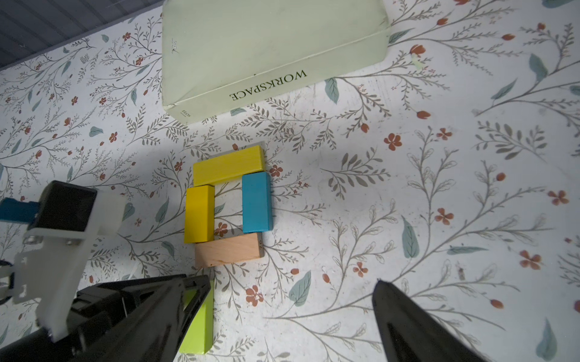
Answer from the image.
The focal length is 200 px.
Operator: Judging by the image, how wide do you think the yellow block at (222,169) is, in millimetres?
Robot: In reality, the yellow block at (222,169) is 31 mm wide.
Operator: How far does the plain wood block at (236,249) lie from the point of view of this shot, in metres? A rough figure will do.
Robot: From the lens, the plain wood block at (236,249) is about 0.21 m away.
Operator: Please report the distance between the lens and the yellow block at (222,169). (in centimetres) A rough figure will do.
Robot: From where the picture was taken, the yellow block at (222,169) is about 24 cm away.
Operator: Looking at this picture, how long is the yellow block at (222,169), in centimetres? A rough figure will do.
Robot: In real life, the yellow block at (222,169) is about 9 cm long.
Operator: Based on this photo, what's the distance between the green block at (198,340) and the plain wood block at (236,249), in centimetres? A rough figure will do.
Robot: Measured point to point, the green block at (198,340) and the plain wood block at (236,249) are 9 cm apart.
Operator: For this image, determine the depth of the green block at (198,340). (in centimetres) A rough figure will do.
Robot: Measured from the camera, the green block at (198,340) is 20 cm away.
